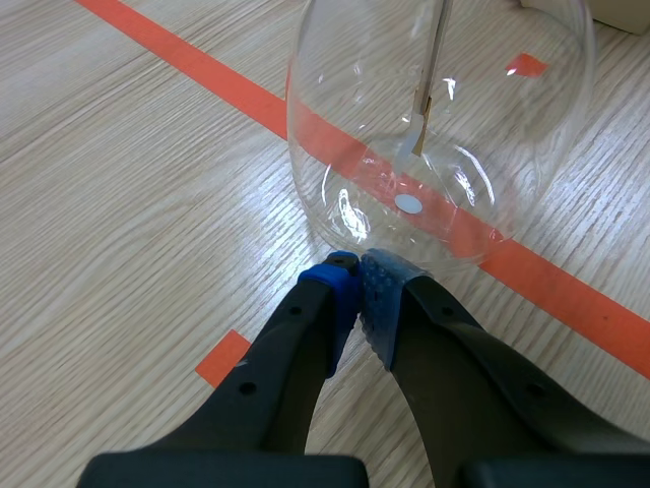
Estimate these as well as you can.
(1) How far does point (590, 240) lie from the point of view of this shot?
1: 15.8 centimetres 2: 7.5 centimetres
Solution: 1
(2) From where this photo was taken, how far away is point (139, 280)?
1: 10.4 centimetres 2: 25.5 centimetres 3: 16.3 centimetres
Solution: 3
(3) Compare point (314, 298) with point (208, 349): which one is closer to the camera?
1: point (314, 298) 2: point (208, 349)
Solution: 1
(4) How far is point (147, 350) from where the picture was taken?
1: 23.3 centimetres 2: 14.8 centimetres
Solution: 2
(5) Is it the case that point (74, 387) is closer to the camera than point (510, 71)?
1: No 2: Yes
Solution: 2
